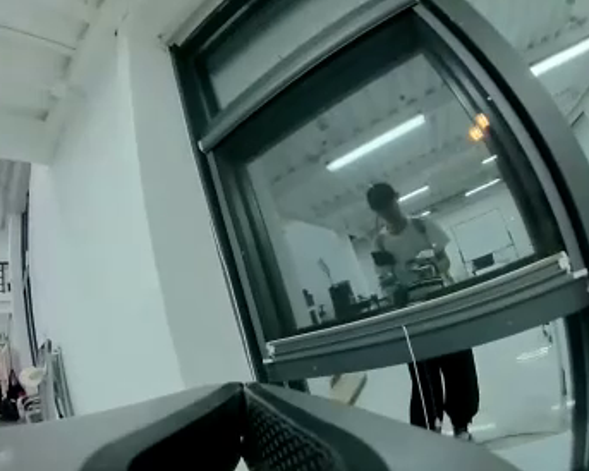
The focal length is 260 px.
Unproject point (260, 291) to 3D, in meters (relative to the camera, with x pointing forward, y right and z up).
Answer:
(0.744, -0.099, -0.164)

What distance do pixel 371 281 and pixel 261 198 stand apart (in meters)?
0.424

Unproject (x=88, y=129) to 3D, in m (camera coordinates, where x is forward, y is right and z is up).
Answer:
(0.896, -0.884, 0.499)

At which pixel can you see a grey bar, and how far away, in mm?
[423, 320], 506 mm

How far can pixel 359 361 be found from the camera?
21.86 inches

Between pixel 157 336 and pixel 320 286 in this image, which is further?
pixel 320 286

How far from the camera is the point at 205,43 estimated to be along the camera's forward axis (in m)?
1.066

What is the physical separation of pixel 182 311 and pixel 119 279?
0.263m

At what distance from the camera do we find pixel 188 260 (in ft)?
2.075

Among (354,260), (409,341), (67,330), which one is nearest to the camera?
(409,341)

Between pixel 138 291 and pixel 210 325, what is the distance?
0.689ft

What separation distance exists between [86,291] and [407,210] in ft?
3.603

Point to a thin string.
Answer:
(416, 367)

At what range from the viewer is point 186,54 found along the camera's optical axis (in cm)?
107.9

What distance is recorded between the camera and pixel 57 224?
3.487 feet

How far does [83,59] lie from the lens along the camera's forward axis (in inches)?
36.01

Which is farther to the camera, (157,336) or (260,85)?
(260,85)

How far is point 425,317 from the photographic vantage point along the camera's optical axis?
0.505 meters

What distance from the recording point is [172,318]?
0.519 m
